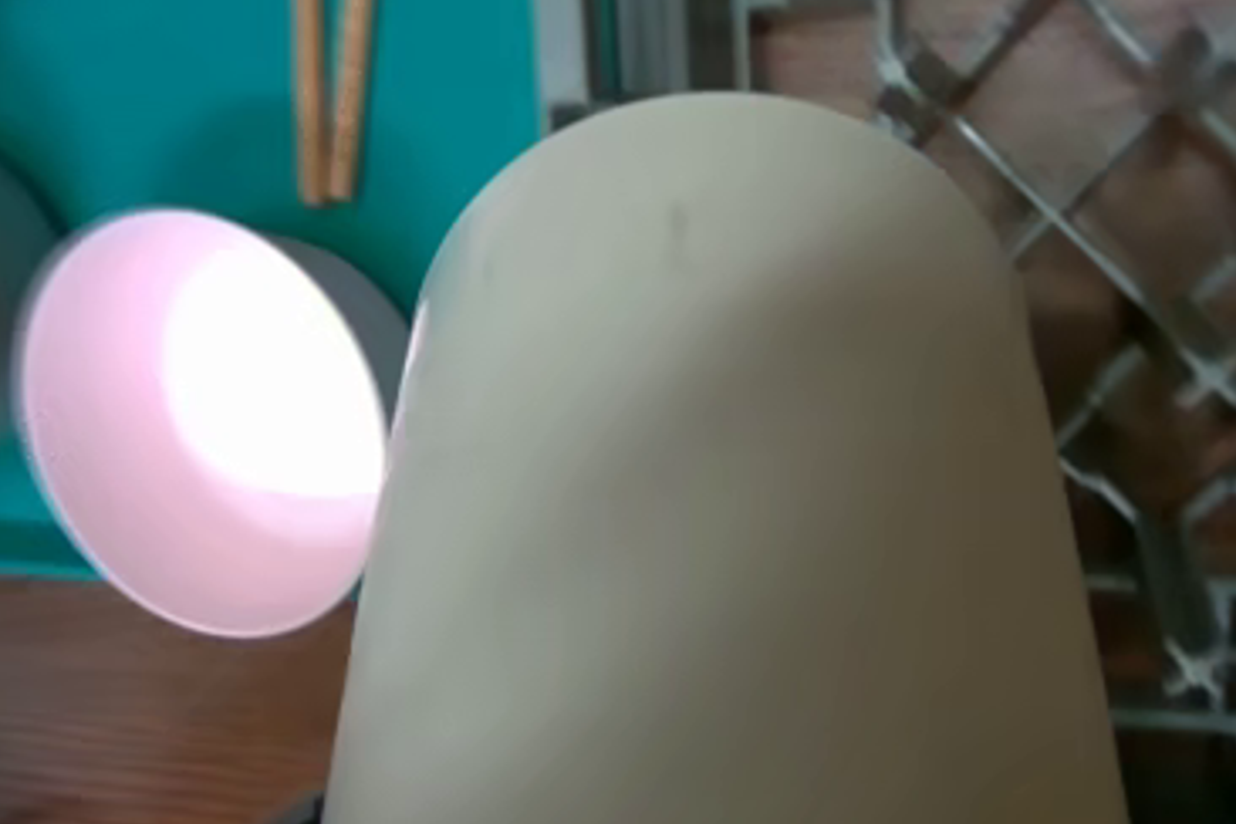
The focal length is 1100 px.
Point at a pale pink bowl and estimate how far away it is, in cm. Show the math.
Location: (214, 346)
Endpoints: (157, 614), (241, 228)
Apparent size = √((241 − 157)² + (614 − 228)²) = 395 px
Real size ≈ 11.7 cm
Distance = focal length × real size / apparent size = 1100 × 11.7 / 395 = 32.6 cm
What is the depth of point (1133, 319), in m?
0.263
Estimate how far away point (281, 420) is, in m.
0.343
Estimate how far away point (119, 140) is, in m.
0.341
